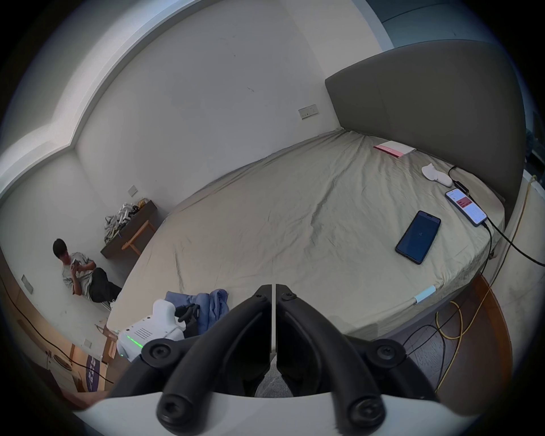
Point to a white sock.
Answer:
(435, 175)

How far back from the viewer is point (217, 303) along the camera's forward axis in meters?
0.369

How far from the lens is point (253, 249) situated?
51.9 cm

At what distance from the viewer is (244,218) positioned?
28.01 inches

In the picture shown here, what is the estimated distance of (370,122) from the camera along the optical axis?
2.630 ft

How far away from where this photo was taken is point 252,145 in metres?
1.393

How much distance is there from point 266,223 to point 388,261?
1.406 ft

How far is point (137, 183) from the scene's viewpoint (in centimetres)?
146.3

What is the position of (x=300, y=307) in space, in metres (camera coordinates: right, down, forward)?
(0.015, 0.047, 0.076)

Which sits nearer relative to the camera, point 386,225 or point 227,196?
point 386,225

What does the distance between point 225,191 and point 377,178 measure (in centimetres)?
97.9

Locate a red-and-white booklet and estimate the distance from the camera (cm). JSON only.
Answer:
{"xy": [394, 148], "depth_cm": 62.4}

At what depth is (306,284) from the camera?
350 mm

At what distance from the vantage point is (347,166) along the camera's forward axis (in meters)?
0.684

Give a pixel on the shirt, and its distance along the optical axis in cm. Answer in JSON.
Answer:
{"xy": [212, 306], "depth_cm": 36.3}

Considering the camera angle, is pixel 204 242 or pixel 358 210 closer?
pixel 358 210

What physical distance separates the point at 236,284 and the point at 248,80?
152.4 cm

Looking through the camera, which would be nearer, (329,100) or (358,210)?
(358,210)

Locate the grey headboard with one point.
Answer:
(427, 112)

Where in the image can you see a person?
[79, 268]

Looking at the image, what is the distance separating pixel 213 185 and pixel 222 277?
3.699 feet

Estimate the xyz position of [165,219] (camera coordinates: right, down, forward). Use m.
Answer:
(-1.079, 0.015, 1.403)
